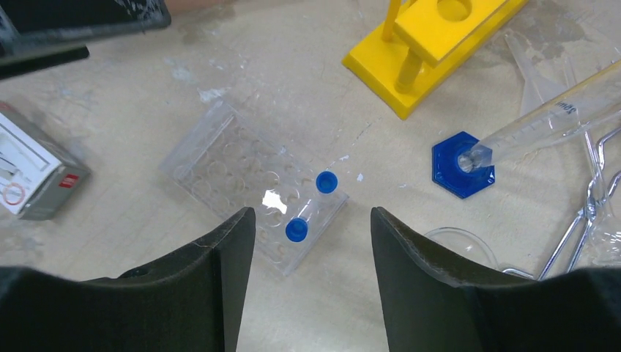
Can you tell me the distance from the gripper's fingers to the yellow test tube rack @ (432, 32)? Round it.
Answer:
5in
